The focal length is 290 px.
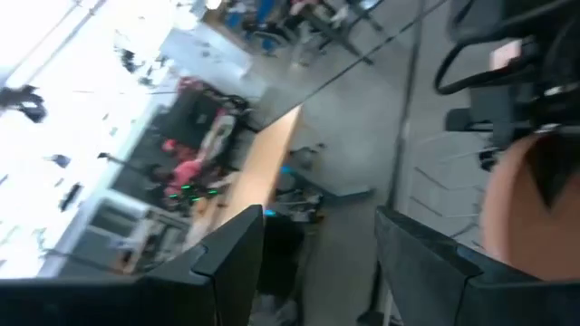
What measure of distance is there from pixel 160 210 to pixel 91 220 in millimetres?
604

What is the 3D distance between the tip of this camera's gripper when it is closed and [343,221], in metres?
2.296

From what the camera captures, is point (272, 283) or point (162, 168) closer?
point (272, 283)

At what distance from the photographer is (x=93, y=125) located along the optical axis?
2.873 metres

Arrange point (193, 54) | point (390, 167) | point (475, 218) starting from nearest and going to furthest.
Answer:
point (475, 218) → point (390, 167) → point (193, 54)

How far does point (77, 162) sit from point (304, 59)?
145.09 inches

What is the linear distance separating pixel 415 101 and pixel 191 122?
1.981m

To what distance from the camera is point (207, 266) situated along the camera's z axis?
0.061 m

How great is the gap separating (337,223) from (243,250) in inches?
93.77

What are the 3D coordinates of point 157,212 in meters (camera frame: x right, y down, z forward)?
(-1.374, 0.470, 2.968)

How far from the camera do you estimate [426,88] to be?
88.13 inches

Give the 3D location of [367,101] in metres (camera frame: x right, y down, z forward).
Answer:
(0.730, -0.627, 2.863)

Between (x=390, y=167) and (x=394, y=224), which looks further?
(x=390, y=167)

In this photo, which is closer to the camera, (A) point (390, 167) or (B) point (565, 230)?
(B) point (565, 230)

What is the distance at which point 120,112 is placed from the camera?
308.8 centimetres

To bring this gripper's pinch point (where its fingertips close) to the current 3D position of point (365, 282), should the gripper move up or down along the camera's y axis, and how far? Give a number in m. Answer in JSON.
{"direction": "down", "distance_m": 0.724}

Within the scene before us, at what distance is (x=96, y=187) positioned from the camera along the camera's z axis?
278.4 cm

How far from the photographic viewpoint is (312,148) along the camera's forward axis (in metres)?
3.386

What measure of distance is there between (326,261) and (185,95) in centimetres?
197.7

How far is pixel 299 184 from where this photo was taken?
2.999 metres

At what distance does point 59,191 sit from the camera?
2.592 m

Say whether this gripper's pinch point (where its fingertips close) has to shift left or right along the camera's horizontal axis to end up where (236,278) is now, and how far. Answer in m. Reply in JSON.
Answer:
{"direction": "left", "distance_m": 0.023}

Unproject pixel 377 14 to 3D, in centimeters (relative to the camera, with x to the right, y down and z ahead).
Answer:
(104.2, -186.9, 358.2)

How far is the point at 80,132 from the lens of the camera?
2.771 metres

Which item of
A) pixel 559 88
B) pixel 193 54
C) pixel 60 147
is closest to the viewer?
pixel 559 88

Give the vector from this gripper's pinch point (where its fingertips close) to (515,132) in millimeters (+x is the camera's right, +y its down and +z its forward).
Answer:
(190, -49, 152)

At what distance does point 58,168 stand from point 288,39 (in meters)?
3.849
